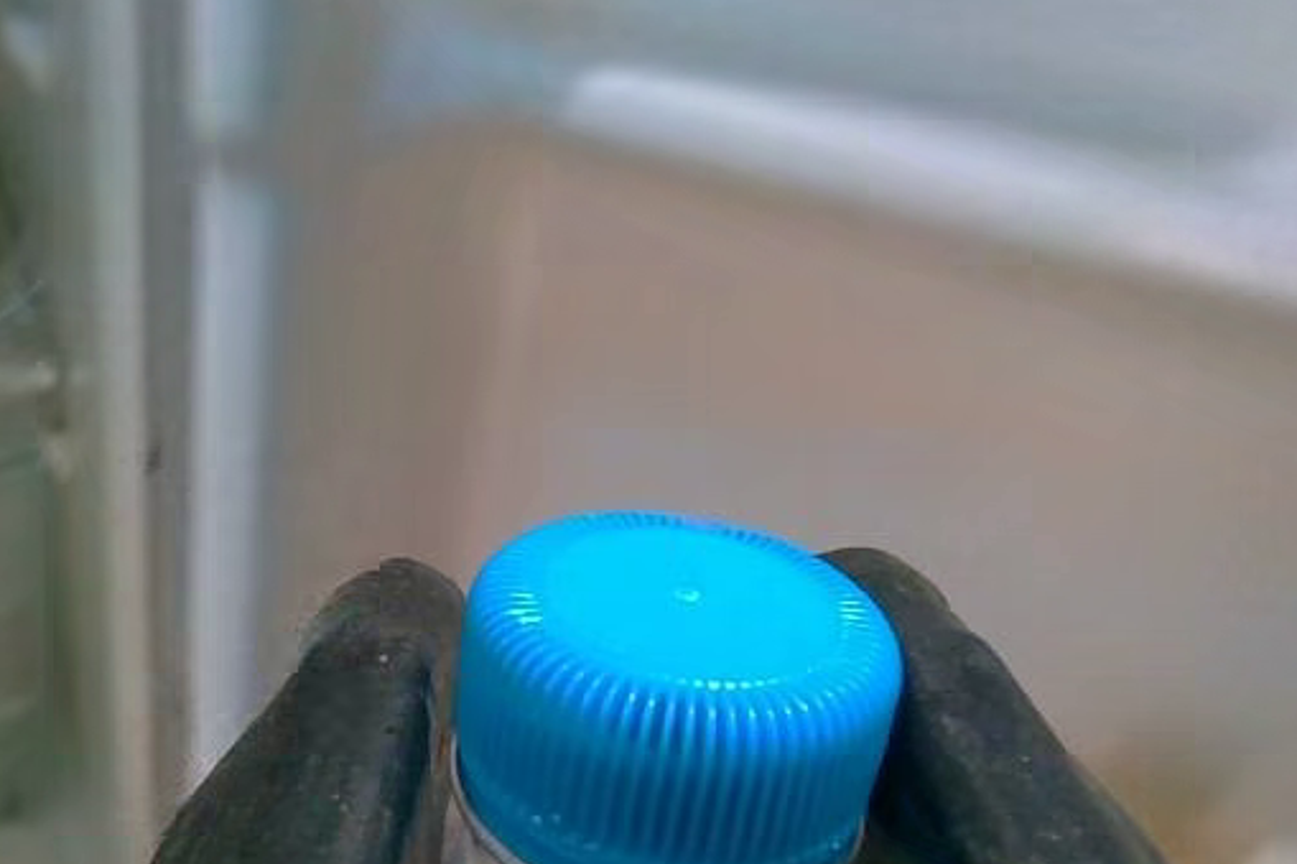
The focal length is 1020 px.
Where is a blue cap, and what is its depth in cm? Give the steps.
Pixel: (681, 684)
Edge pixels: (458, 683), (882, 748)
Apparent size = √((882 - 458)² + (748 - 683)²) = 429 px
Actual size ≈ 2.9 cm
Distance = focal length · actual size / apparent size = 1020 · 2.9 / 429 = 6.9 cm
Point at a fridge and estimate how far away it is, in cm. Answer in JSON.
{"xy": [166, 322], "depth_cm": 24.4}
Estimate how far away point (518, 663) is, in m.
0.067
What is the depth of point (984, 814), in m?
0.061
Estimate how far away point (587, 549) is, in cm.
7.8
